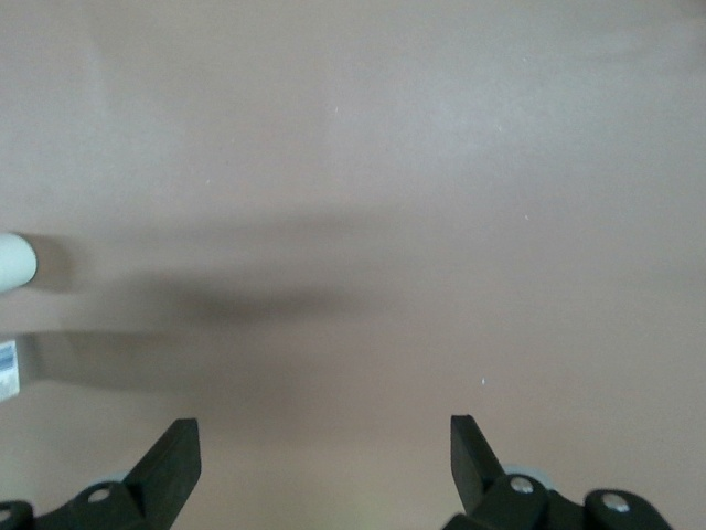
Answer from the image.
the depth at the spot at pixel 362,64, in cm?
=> The camera is 49.8 cm from the spot at pixel 362,64.
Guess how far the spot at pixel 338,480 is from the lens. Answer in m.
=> It's about 0.641 m away.
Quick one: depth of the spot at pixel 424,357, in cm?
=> About 57.9 cm.
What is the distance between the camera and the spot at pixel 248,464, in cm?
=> The camera is 64.9 cm from the spot at pixel 248,464.
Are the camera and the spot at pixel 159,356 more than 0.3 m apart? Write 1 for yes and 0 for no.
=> 1
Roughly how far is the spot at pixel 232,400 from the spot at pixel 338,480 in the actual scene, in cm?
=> approx 20.1 cm
